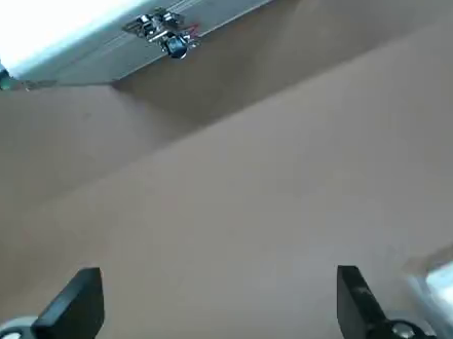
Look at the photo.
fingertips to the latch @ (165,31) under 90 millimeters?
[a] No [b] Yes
a
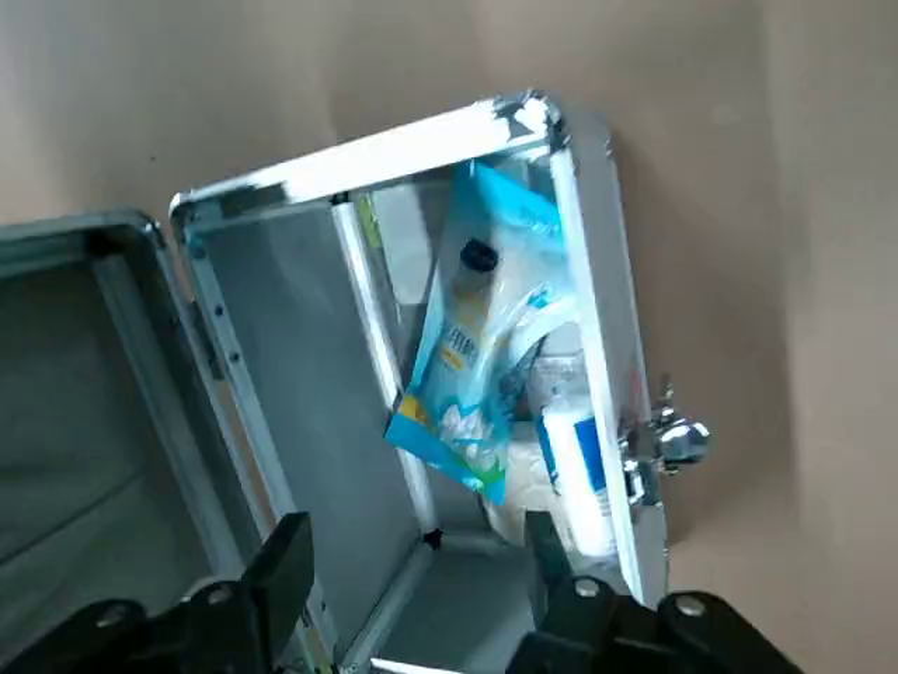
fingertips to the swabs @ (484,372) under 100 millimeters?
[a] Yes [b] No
b
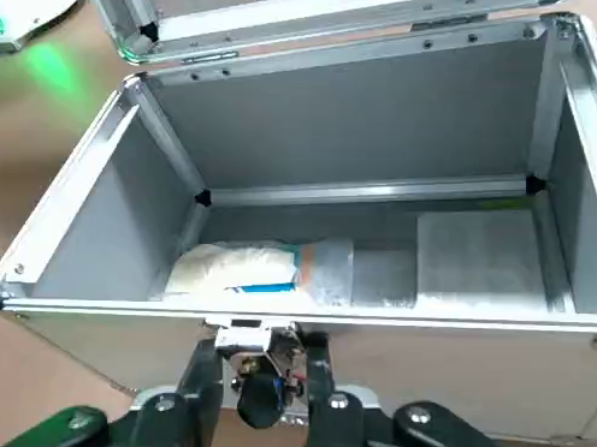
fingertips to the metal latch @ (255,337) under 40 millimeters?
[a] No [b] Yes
b
